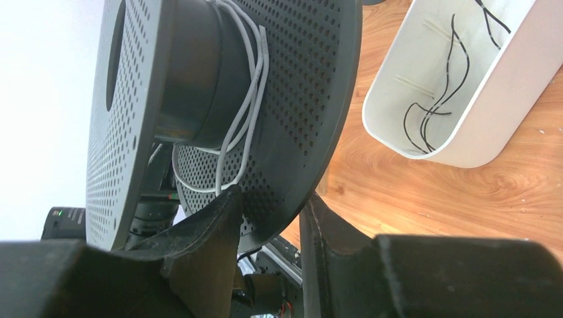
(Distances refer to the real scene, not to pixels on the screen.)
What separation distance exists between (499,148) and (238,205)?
0.232 meters

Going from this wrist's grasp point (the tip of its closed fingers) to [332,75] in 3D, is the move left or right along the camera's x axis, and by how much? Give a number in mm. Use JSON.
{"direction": "right", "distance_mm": 26}

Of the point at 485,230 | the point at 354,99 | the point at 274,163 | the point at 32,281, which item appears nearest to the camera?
the point at 32,281

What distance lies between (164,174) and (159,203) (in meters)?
0.035

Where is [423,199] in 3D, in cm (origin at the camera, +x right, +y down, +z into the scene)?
(15.3, 4.4, 29.9)

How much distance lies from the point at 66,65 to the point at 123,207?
0.618 m

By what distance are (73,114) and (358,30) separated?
64.7 centimetres

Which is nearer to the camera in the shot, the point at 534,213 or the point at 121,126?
the point at 121,126

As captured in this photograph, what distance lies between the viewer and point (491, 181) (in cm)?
24.7

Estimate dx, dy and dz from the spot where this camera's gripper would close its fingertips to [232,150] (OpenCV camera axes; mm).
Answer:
(-19, -22, 6)

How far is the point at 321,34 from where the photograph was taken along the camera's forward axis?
111 mm

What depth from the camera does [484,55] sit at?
0.267 m

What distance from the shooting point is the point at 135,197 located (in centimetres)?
9.5

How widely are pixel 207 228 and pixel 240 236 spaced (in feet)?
0.159

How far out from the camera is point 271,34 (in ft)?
0.458

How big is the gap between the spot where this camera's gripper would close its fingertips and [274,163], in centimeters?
2.6

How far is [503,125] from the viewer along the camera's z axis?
0.726ft

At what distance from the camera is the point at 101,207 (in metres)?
0.132

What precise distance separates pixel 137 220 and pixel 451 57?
0.364 meters

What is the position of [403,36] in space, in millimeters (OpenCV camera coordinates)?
(116, -113, 263)

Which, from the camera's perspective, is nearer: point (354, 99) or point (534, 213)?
point (534, 213)

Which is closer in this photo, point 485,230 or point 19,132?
point 485,230

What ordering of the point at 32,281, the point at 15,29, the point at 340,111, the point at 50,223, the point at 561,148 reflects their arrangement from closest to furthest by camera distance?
the point at 32,281 → the point at 340,111 → the point at 561,148 → the point at 50,223 → the point at 15,29

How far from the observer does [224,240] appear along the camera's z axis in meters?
0.100

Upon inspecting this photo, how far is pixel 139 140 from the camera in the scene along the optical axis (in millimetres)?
88

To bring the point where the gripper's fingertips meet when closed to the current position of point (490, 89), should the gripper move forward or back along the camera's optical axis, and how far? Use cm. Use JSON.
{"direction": "forward", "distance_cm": 4.6}

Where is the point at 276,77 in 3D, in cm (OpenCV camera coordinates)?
(-0.1, -3.7, 13.4)
